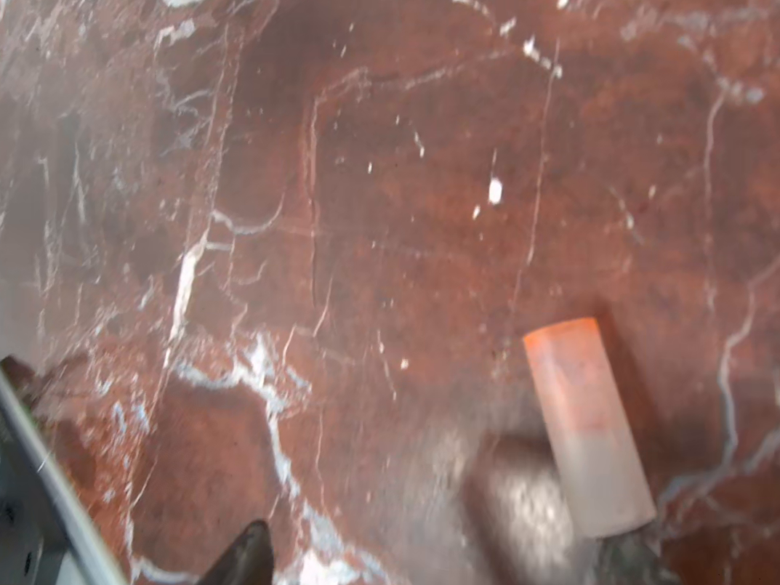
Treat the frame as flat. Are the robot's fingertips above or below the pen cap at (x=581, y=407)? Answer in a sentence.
The robot's fingertips appear below the pen cap at (x=581, y=407) in the frame.
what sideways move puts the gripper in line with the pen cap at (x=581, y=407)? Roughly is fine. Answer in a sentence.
The left/right displacement of the pen cap at (x=581, y=407) relative to the tool tip is 3 cm right.
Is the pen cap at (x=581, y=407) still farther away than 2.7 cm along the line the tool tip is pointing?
no
